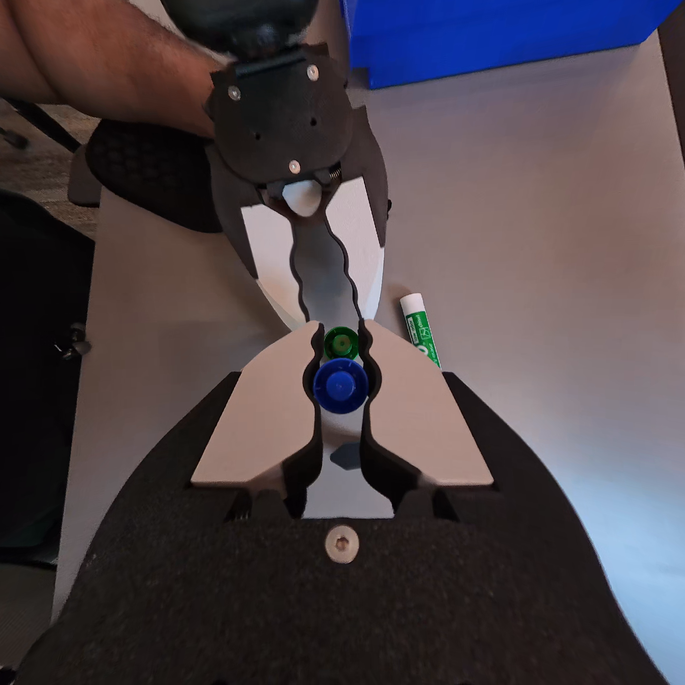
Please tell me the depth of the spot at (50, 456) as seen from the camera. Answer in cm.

~26.2 cm

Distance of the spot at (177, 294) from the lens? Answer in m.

~0.276 m

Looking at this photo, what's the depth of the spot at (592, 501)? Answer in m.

~0.223 m

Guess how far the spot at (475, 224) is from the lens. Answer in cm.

~26.3 cm

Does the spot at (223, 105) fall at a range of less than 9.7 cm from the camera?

nope

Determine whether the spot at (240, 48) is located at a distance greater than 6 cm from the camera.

yep

